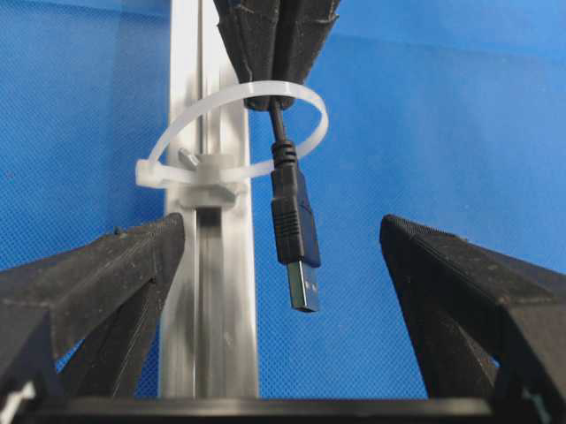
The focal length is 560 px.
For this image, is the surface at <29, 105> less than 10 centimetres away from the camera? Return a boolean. False
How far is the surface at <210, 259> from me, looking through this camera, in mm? 183
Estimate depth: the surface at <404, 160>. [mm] 243
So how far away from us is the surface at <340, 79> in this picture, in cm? 26
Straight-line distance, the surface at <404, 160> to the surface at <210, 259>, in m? 0.10
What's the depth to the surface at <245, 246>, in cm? 18
